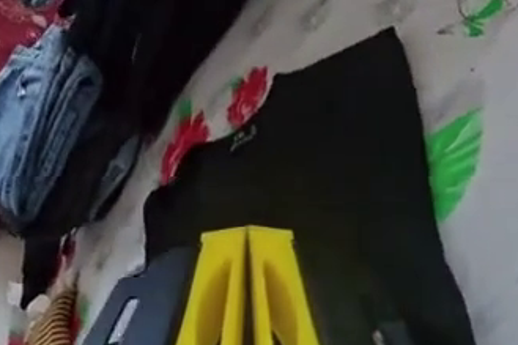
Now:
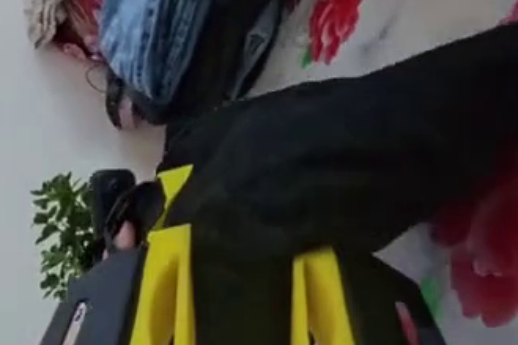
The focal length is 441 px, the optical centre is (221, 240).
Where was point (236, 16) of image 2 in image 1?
[99, 149]
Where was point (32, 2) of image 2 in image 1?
out of view
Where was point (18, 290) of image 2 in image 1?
out of view
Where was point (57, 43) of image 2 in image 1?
out of view
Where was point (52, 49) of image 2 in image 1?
out of view
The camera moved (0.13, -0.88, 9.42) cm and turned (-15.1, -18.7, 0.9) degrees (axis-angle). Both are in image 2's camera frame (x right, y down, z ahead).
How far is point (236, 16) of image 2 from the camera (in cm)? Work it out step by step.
Same point in image 1: (99, 149)
Lens distortion: too large to triangulate
Estimated depth ≈ 77.7 cm
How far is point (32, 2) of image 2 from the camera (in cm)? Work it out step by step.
Same point in image 1: out of view, so can't triangulate
Estimated depth ≈ 146.4 cm
